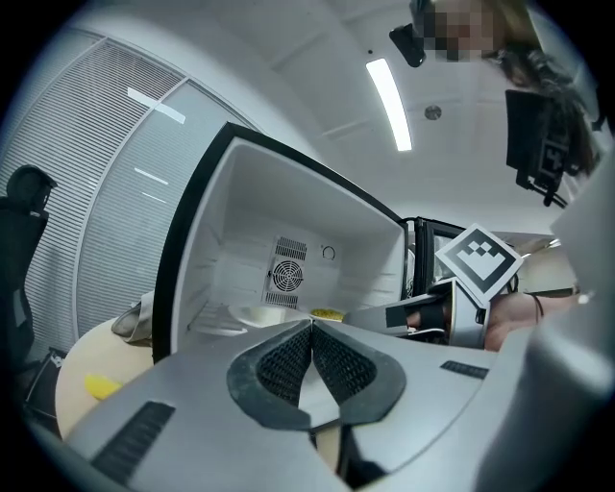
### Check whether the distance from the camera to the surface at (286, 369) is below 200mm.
yes

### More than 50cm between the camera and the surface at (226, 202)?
no

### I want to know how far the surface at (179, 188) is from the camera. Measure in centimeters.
about 77.8cm

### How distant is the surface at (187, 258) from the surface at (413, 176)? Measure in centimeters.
about 345.4cm

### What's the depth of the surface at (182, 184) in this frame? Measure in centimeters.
about 79.0cm

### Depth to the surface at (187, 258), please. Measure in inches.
about 4.6in

